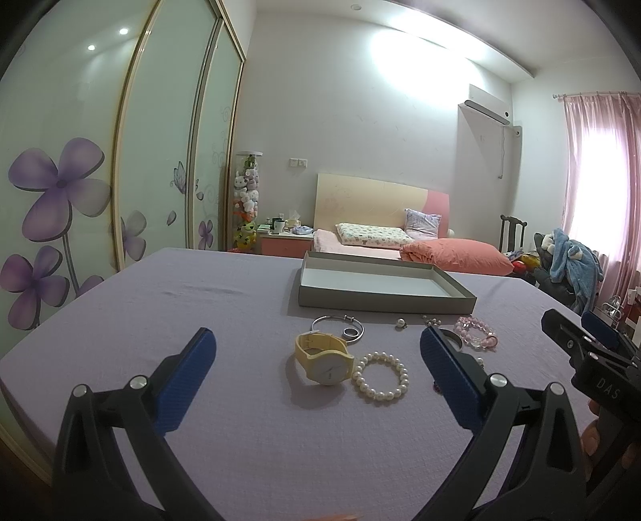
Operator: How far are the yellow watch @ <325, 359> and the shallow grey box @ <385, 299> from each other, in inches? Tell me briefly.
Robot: Around 7.5 inches.
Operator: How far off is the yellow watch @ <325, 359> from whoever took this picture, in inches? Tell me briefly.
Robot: The yellow watch @ <325, 359> sits about 8.7 inches away.
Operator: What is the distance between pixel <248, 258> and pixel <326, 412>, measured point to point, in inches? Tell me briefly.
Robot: Estimated: 17.7 inches.
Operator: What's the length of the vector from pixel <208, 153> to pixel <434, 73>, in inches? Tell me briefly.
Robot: roughly 103.0 inches
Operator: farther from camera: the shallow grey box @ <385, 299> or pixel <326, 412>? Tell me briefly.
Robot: The shallow grey box @ <385, 299> is the farther one.
